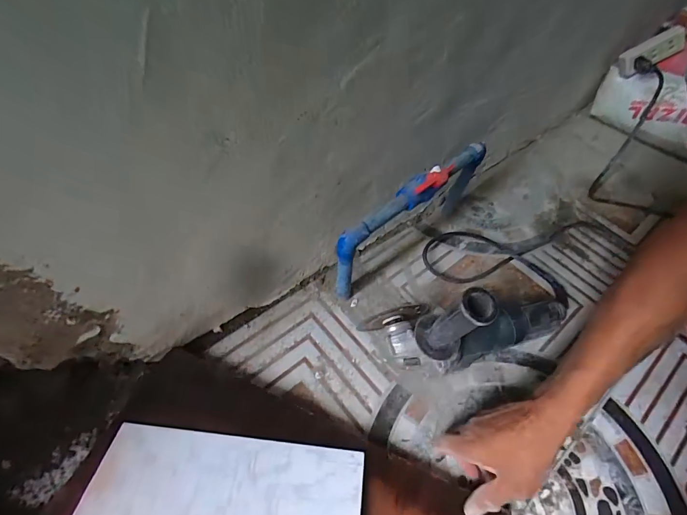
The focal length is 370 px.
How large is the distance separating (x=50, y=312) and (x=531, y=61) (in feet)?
2.402

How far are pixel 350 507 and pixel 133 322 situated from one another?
0.312 meters

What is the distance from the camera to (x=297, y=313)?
1.799 feet

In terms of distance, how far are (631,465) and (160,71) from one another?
0.657 metres

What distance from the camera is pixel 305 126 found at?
0.378m

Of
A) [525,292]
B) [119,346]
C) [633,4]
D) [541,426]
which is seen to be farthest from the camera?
[633,4]

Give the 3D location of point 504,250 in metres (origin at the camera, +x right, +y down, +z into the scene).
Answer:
(0.281, -0.013, 0.635)

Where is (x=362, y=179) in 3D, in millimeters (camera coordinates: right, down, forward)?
(26, -103, 492)

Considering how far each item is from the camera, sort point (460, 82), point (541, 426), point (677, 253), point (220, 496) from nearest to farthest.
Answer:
point (677, 253) < point (541, 426) < point (220, 496) < point (460, 82)

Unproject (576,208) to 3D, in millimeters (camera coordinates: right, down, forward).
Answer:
(447, -94, 697)

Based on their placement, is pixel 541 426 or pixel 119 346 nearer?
pixel 541 426

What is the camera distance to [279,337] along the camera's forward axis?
52.8 cm

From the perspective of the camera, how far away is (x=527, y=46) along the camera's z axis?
56.9cm

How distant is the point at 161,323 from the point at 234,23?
0.333m

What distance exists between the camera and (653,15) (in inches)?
32.20

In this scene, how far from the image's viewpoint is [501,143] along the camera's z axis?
28.34 inches

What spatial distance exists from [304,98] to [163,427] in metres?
0.390

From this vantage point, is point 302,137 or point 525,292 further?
point 525,292

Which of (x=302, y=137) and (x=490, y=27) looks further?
(x=490, y=27)

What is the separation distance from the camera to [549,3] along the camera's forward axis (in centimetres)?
52.7

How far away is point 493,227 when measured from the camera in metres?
0.665

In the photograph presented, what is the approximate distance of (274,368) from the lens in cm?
50.2

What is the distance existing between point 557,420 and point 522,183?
536 mm
